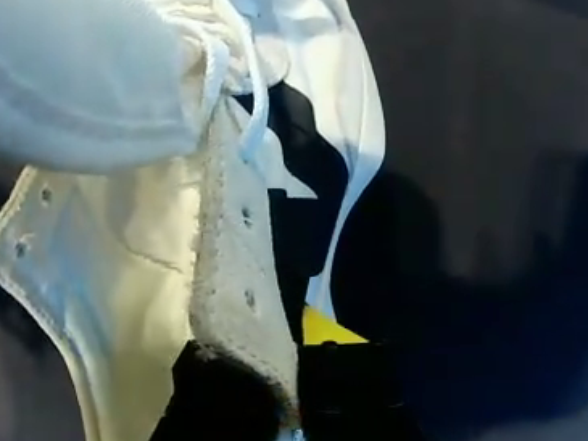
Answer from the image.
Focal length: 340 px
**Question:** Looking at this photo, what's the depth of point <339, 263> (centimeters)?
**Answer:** approx. 17.5 cm

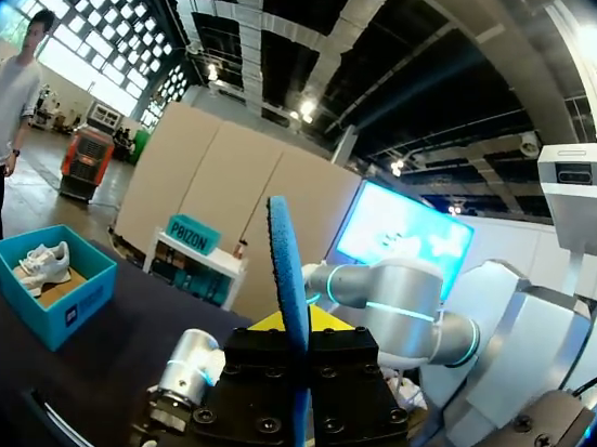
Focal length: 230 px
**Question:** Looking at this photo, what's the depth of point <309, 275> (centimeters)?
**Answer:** approx. 62.7 cm

